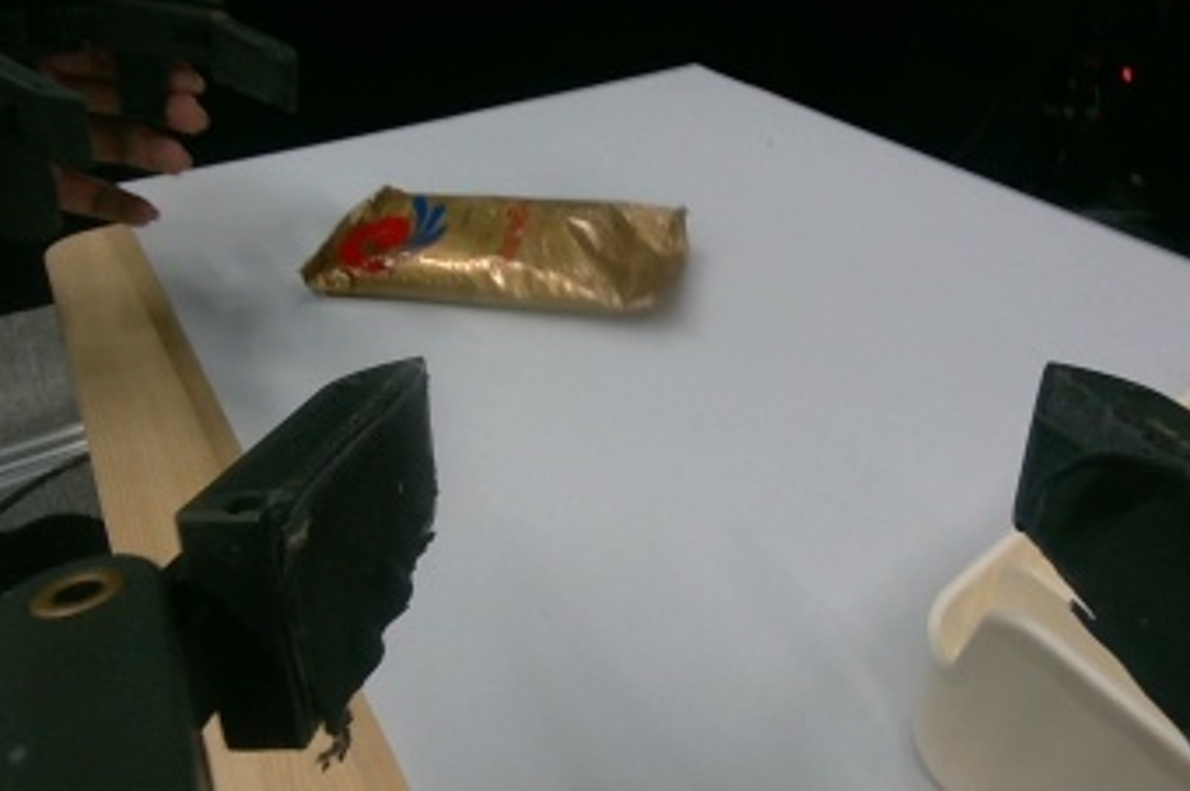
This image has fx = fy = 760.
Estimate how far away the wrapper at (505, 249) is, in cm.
41.3
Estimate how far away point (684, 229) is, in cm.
42.0
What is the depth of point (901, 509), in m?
0.293
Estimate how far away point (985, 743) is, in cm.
17.8
